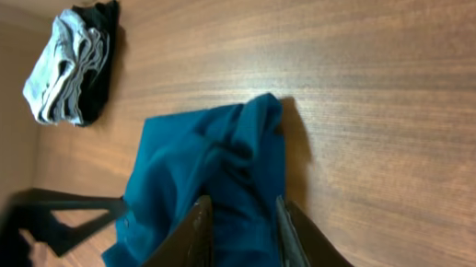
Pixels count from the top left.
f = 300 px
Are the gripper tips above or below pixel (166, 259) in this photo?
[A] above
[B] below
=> A
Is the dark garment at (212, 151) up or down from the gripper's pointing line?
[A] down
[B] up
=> A
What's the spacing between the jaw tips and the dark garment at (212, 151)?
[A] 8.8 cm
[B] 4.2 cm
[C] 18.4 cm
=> C
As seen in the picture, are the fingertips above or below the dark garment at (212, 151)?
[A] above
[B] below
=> B
